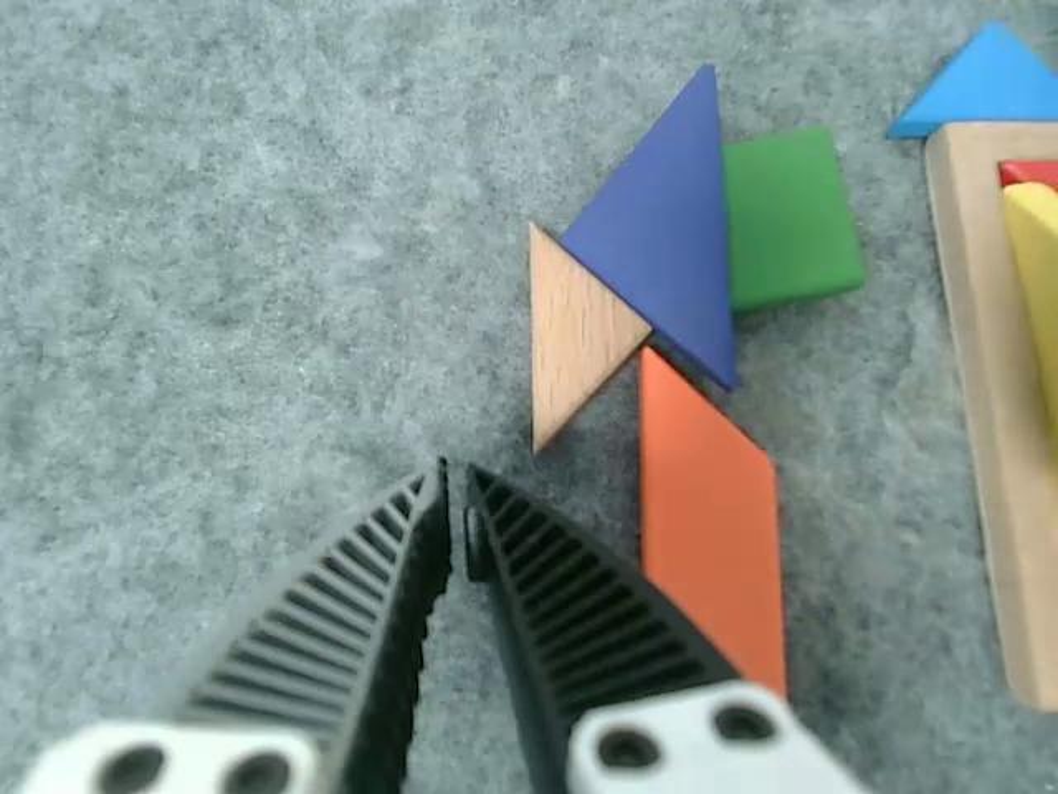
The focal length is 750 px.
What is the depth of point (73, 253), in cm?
14.6
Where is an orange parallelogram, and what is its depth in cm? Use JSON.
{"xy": [711, 515], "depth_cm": 12.8}
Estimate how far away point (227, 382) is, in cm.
14.2
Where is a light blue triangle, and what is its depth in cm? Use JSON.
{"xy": [984, 85], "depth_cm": 15.5}
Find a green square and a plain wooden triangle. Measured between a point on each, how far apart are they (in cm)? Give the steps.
Green square: pixel (792, 220), depth ~ 14.3 cm
Plain wooden triangle: pixel (579, 331), depth ~ 13.5 cm
Offset across the image ~ 4.6 cm
Depth offset = 14.3 - 13.5 = 0.8 cm
Total distance = sqrt(offset across the image**2 + depth offset**2) = sqrt(4.6**2 + 0.8**2) = 4.7 cm
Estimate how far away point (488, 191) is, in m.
0.155
